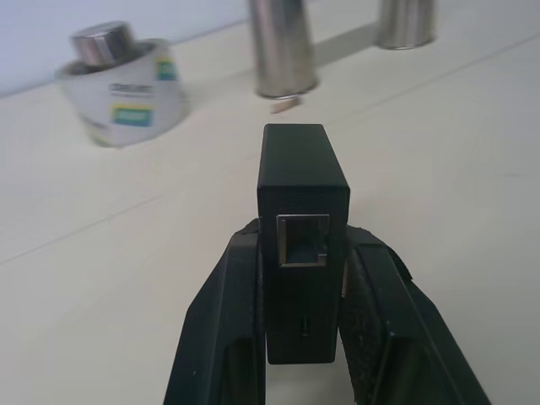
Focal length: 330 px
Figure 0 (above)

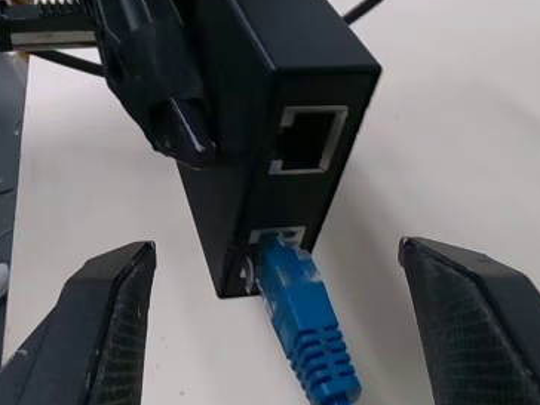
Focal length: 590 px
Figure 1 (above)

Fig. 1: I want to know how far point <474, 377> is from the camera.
7.7 cm.

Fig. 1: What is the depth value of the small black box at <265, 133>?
10.4 cm.

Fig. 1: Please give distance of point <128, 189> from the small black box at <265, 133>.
19.9 cm.

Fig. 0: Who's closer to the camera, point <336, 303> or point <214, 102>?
Point <336, 303>.

